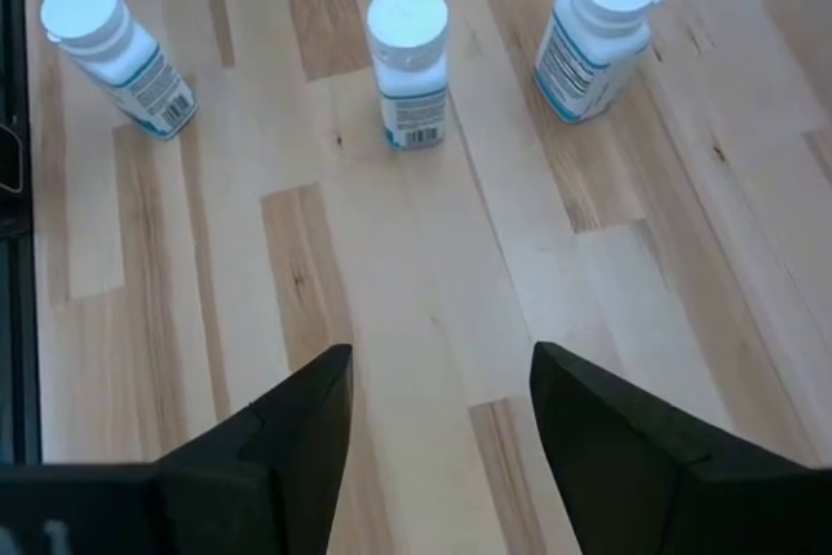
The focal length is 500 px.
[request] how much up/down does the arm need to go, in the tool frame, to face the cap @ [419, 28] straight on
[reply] 8.5 centimetres up
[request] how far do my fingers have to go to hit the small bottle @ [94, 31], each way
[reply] 16.0 centimetres to the left, 8.5 centimetres up, 17.6 centimetres forward
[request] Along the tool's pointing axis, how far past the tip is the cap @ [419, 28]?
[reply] 16.8 centimetres
